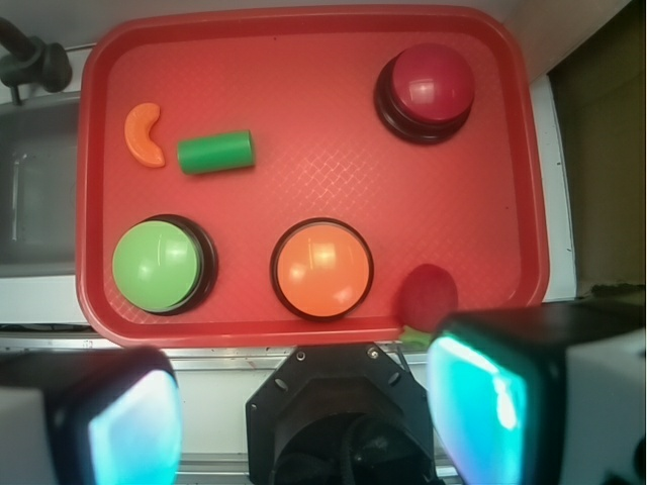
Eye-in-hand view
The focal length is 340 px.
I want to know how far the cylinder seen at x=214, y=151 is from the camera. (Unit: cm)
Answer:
27 centimetres
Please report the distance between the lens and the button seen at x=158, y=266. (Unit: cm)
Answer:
26 centimetres
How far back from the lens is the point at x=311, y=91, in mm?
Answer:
304 millimetres
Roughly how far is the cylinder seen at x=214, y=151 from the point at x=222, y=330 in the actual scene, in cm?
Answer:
15 centimetres
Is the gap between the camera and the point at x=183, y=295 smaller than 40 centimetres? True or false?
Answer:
true
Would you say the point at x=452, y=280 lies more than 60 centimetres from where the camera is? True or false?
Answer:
false
